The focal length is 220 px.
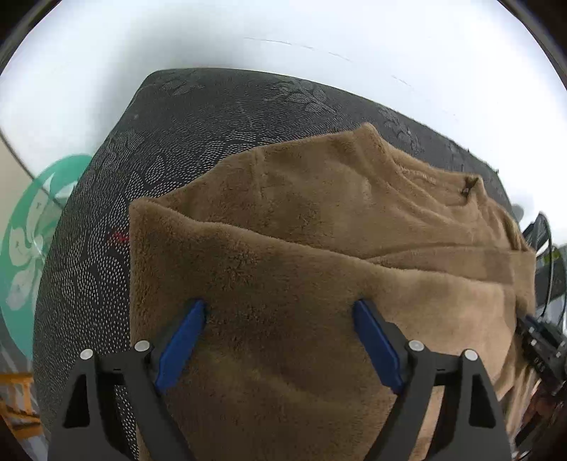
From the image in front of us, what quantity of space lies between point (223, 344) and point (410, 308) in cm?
12.0

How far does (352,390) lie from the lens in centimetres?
10.3

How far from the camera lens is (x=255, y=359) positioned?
108mm

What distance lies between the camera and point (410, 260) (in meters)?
0.15

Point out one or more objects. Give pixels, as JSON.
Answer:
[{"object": "brown sweater", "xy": [319, 248]}]

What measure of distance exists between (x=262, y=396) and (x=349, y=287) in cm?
8.0

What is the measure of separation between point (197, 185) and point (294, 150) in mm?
81

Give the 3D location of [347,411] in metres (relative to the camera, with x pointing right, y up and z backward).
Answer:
(0.039, -0.102, -0.096)

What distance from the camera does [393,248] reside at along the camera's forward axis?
152mm

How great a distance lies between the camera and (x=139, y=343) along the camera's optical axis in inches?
2.54

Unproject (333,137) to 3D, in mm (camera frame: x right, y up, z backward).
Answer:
(46, 91, -176)

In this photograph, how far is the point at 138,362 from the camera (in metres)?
0.06

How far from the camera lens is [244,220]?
5.56 inches

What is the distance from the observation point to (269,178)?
6.11 inches

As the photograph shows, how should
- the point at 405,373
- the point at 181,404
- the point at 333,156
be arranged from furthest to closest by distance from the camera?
the point at 333,156
the point at 181,404
the point at 405,373

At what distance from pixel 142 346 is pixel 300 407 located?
3.50 inches

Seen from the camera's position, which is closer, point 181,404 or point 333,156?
point 181,404

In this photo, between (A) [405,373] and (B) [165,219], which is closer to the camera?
(A) [405,373]
